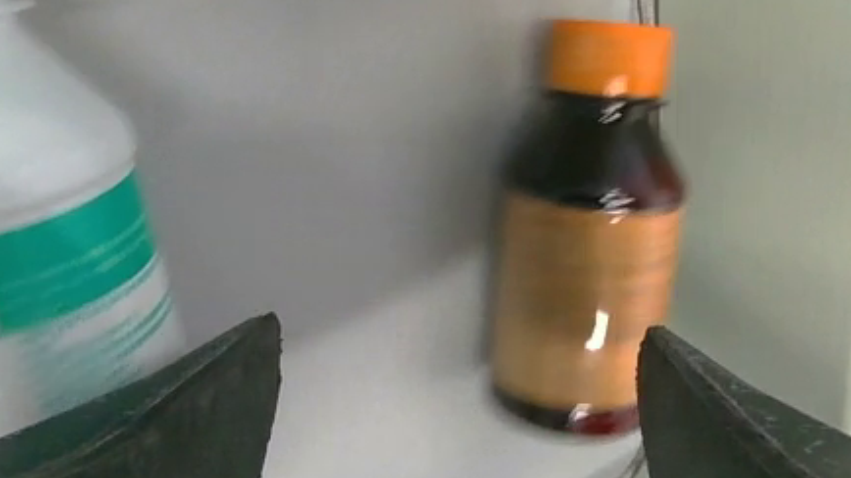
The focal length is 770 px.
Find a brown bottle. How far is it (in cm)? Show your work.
Location: (587, 241)
Edge pixels: (563, 432), (612, 21)
Apparent span = sqrt((612 - 563)^2 + (432 - 21)^2) = 414 px
Physical span: about 10.0 cm
Distance from the camera = focal length * physical span / apparent span = 770 * 10.0 / 414 = 18.6 cm
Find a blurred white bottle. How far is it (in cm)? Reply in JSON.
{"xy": [0, 202], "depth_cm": 10.0}
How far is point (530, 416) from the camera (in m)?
0.195
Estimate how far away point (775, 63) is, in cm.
18.7
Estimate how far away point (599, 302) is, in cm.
18.4
